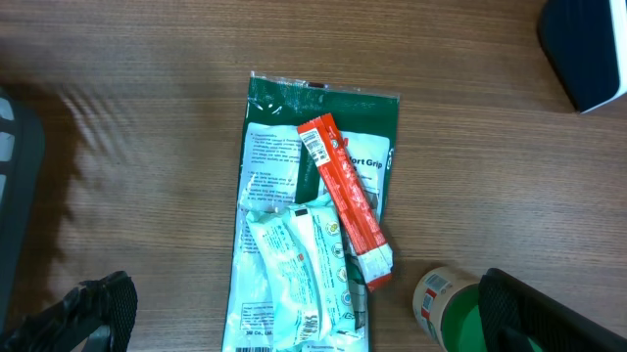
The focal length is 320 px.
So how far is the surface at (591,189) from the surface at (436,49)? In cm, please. 21.2
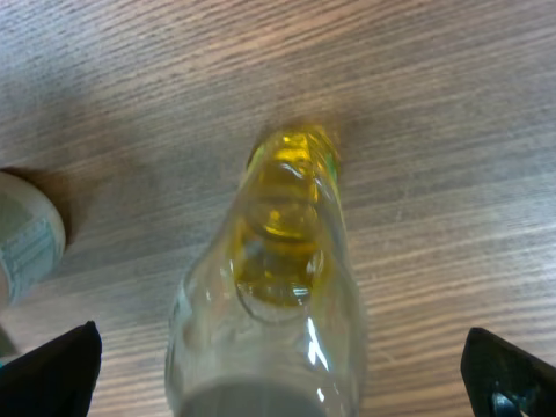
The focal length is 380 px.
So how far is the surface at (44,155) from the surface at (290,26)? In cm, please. 14.7
